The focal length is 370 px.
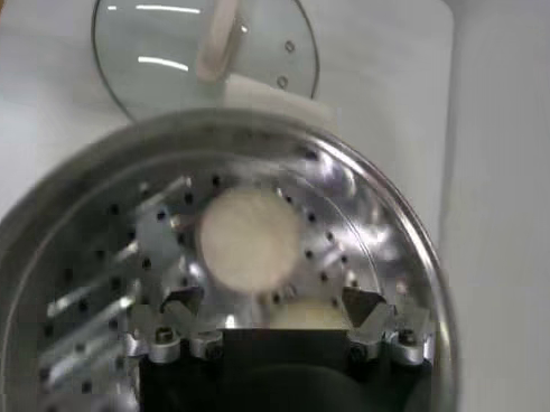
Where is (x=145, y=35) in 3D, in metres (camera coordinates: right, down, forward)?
(-0.154, -0.201, 0.424)

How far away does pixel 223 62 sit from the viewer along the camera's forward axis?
0.41 meters

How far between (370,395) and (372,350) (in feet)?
0.07

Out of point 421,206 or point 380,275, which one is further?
point 421,206

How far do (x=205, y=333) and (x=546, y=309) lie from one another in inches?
15.05

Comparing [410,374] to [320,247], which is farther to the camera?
[320,247]

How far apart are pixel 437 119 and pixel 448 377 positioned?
41.2 cm

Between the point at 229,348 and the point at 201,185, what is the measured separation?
0.14 m

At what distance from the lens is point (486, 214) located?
469 millimetres

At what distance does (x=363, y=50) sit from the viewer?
527 mm

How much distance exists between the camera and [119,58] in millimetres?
411

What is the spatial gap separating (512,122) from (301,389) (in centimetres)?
47.4

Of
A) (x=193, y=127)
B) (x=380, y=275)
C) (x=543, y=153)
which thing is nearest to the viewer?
(x=193, y=127)

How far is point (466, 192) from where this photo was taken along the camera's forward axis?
507 millimetres

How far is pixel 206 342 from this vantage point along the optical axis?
142mm

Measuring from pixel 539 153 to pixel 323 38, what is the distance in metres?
0.30

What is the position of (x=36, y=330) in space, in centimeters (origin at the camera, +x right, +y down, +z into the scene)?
(-15.1, 7.9, 22.2)

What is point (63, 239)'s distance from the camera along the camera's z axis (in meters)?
0.24

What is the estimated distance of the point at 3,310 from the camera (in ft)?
0.64

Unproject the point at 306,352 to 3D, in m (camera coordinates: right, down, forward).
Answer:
(0.013, 0.059, 0.149)

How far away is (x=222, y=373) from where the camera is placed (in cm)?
13.5

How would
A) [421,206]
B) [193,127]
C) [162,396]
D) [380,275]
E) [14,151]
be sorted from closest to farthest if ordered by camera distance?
[162,396]
[193,127]
[380,275]
[14,151]
[421,206]

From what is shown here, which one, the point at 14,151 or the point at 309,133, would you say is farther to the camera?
the point at 14,151
